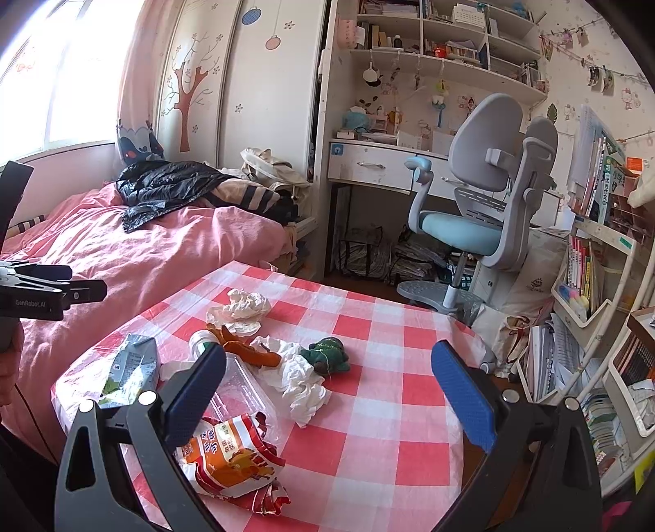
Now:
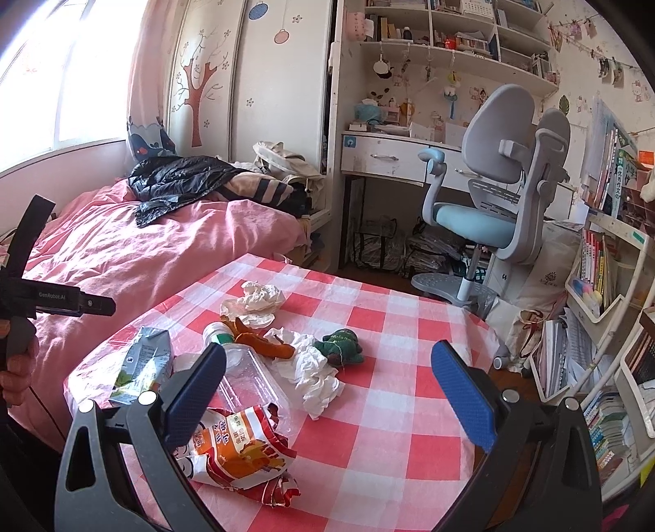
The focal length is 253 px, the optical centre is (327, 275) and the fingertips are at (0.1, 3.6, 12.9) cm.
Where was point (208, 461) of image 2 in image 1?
[198, 470]
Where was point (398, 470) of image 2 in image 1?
[387, 477]
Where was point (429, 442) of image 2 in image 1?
[417, 449]
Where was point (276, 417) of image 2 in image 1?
[264, 425]
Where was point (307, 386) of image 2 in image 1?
[294, 394]
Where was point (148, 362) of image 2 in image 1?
[135, 370]
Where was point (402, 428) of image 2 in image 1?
[389, 435]
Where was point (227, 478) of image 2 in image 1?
[217, 486]
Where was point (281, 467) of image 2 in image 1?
[271, 475]
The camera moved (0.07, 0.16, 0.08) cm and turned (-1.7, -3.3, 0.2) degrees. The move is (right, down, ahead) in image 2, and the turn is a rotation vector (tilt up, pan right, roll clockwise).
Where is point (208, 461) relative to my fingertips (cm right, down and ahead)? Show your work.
In image 1: (198, 470)
Lens distortion: too large to triangulate
Depth ≈ 13.0 cm
Right of the camera ≈ -8.6 cm
Down from the camera ≈ 13.5 cm
Offset = (right, down, depth) - fingertips = (-8.6, 13.5, 13.0) - (0.1, 3.6, 12.9) = (-8.7, 9.9, 0.1) cm
Would the fingertips close on that exact spot? no
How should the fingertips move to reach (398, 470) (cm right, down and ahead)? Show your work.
In image 1: (387, 477)
Lens distortion: too large to triangulate
Depth ≈ 17.4 cm
Right of the camera ≈ 6.5 cm
Down from the camera ≈ 18.1 cm
Offset = (right, down, depth) - fingertips = (6.5, 18.1, 17.4) - (0.1, 3.6, 12.9) = (6.4, 14.5, 4.5) cm
Would the fingertips close on that exact spot? no
